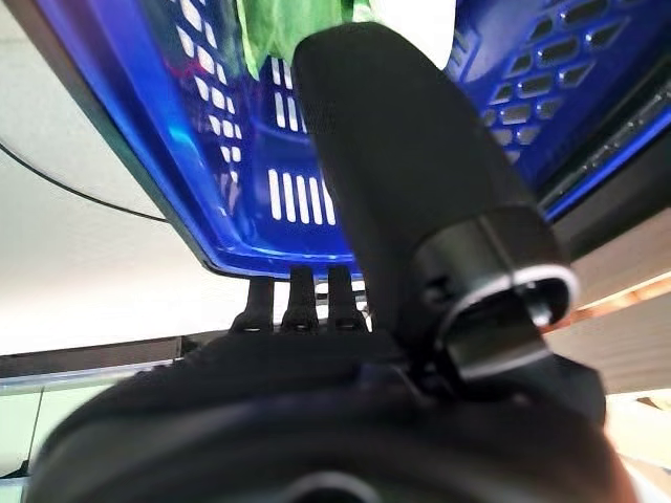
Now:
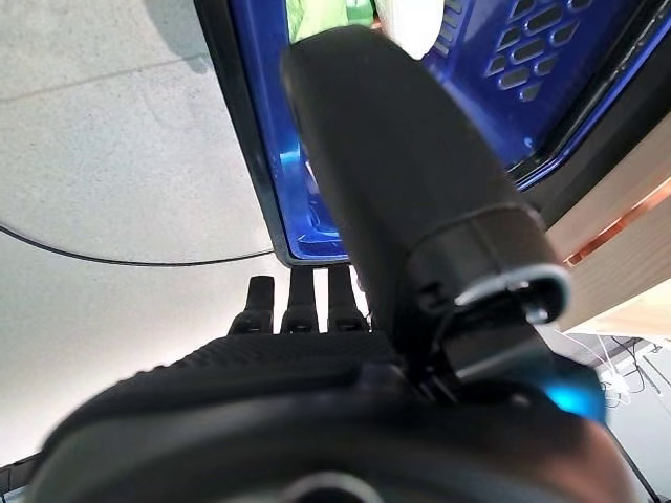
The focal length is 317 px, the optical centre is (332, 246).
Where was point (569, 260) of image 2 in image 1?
hidden
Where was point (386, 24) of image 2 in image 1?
hidden
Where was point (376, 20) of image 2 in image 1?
hidden
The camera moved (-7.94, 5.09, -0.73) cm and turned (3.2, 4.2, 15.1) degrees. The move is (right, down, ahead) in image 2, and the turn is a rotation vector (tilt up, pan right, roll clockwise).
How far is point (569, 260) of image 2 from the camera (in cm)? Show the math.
In image 1: hidden, so can't triangulate
Depth by eye ≈ 35.7 cm
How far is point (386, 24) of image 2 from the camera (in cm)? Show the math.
In image 1: hidden, so can't triangulate
Depth by eye ≈ 32.3 cm
